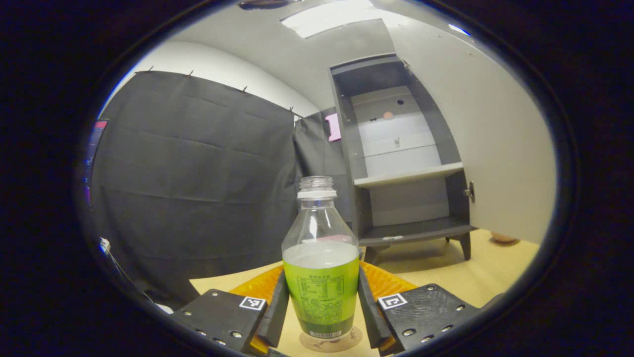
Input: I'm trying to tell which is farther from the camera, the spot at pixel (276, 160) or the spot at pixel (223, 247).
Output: spot at pixel (276, 160)
